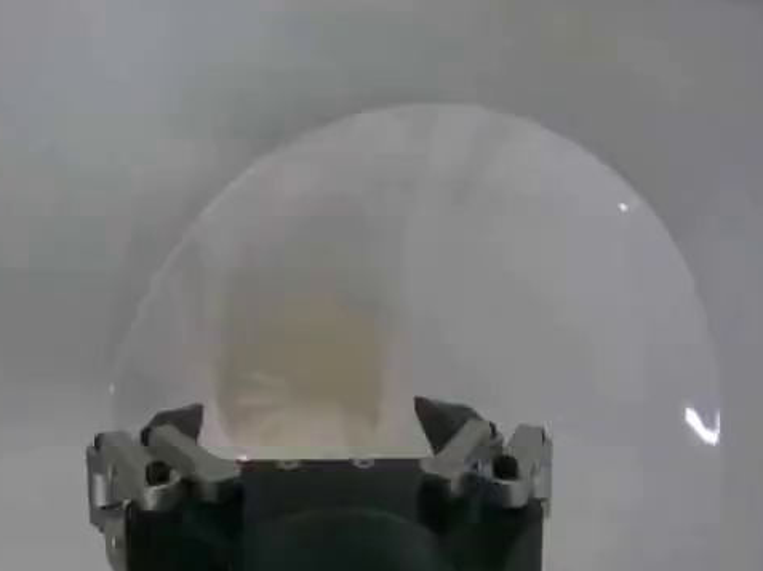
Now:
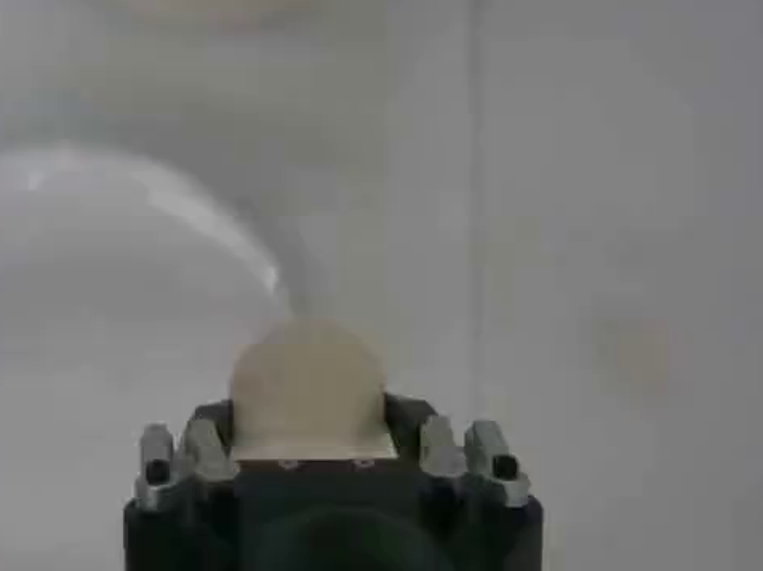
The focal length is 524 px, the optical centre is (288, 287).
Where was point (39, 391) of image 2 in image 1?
[387, 422]
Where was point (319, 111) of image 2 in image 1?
[759, 105]
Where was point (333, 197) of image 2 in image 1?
[759, 225]
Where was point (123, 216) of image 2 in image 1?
[523, 215]
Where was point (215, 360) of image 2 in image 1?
[591, 420]
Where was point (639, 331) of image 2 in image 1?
out of view
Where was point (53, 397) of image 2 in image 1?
[402, 434]
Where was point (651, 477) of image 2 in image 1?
out of view
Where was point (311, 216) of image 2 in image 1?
[727, 247]
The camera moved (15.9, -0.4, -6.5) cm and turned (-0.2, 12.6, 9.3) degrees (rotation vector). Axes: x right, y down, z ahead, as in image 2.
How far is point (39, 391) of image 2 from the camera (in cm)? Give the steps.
Match in image 1: (387, 422)
Lens distortion: small
With the camera's turn undone = (387, 422) rotated by (0.2, -12.6, -9.3) degrees = (291, 409)
Disparity in x = 291 - 39 = 252 px
Pixels from centre = 291 - 288 = 3 px
Depth = (focal length × move right - pixels from centre × move ahead) / disparity = (524 × 15.9 - 3 × (-6.5)) / 252 = (8331.6 - (-19.5)) / 252 = 8351.1 / 252 = 33.1 cm
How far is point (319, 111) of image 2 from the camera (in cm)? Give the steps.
Match in image 1: (759, 105)
Lens distortion: small
With the camera's turn undone = (759, 105) rotated by (0.2, -12.6, -9.3) degrees = (555, 74)
Disparity in x = 555 - 319 = 236 px
Pixels from centre = 555 - 288 = 267 px
Depth = (focal length × move right - pixels from centre × move ahead) / disparity = (524 × 15.9 - 267 × (-6.5)) / 236 = (8331.6 - (-1735.5)) / 236 = 10067.1 / 236 = 42.7 cm
